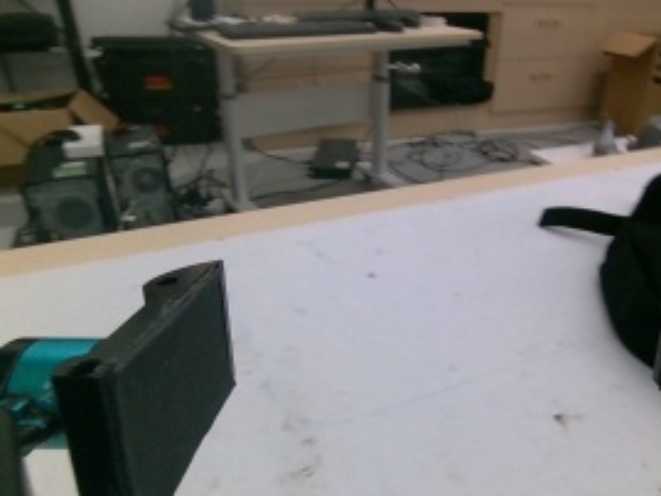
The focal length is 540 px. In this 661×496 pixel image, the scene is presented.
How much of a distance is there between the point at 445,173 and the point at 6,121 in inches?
69.50

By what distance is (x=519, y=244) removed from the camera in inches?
15.32

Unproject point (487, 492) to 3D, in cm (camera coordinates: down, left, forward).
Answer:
(9.7, -6.2, 20.3)

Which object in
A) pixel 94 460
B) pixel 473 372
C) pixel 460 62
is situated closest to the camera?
pixel 94 460

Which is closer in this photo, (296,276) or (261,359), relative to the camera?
(261,359)

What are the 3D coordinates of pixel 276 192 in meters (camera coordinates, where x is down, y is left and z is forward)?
(-0.223, 0.212, 2.217)

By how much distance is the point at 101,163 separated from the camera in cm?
148.4

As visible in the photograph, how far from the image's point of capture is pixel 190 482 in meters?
0.218

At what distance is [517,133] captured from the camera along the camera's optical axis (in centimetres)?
292.6

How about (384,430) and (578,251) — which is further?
(578,251)

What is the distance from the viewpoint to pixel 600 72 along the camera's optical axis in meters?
3.005

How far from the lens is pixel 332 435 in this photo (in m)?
0.234

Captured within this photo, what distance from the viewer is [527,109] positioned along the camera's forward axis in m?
2.982

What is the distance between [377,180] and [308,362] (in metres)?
1.940

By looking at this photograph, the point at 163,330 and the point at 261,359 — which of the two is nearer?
the point at 163,330

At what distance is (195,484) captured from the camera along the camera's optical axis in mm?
216

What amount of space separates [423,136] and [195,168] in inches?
47.12

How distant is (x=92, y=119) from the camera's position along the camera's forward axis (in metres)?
2.400

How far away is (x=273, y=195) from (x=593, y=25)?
6.861 feet

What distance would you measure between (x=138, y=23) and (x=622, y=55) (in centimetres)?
250.0

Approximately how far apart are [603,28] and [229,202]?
2.364 meters

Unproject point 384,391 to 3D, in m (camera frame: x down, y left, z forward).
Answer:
(0.070, -0.027, 0.257)

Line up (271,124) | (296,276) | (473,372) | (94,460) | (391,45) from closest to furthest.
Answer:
(94,460) < (473,372) < (296,276) < (391,45) < (271,124)
